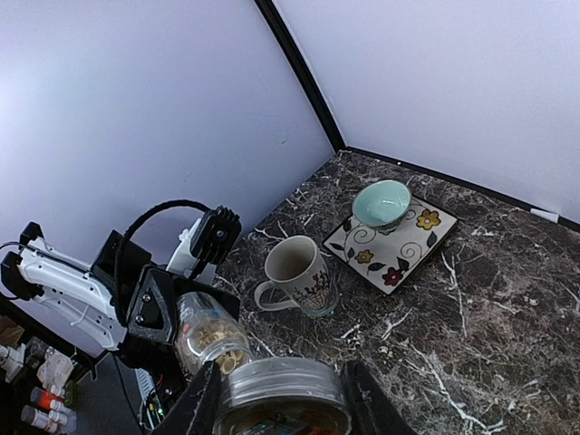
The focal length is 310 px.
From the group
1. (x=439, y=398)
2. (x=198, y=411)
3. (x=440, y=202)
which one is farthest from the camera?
(x=440, y=202)

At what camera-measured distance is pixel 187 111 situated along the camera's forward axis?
27.27 inches

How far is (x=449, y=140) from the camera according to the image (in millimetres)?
573

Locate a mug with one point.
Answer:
[294,273]

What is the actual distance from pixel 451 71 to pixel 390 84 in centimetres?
16.9

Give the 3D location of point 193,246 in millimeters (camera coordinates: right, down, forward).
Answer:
(-83, 26, 284)

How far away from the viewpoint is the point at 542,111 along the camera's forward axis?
349 millimetres

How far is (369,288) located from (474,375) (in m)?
0.248

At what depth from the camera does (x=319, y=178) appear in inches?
33.40

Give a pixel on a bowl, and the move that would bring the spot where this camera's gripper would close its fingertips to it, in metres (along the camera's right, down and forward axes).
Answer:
(381,202), offset (0.202, -0.084, 0.515)

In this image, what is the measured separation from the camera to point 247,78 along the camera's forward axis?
74.2 centimetres

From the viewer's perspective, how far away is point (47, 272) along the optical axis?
356 millimetres

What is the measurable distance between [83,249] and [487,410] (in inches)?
34.00

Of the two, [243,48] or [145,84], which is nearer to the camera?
[145,84]

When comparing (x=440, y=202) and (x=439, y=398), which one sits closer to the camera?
(x=439, y=398)

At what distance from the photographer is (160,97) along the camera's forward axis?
647mm

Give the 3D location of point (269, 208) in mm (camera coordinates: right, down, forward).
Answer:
(-35, -27, 908)

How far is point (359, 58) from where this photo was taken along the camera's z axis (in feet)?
2.019

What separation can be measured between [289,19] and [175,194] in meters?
0.535

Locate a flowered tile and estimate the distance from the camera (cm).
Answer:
[412,247], 54.1 cm
